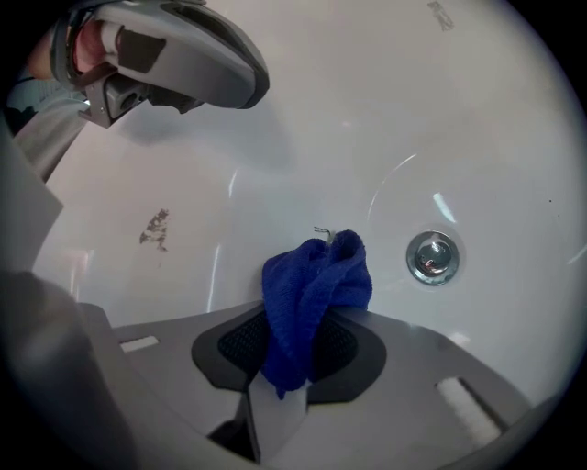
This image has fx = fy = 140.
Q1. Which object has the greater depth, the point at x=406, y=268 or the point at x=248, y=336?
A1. point at x=406, y=268

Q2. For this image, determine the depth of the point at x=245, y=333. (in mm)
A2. 63

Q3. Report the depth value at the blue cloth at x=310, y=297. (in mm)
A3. 81

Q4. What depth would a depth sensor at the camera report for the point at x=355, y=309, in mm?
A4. 78

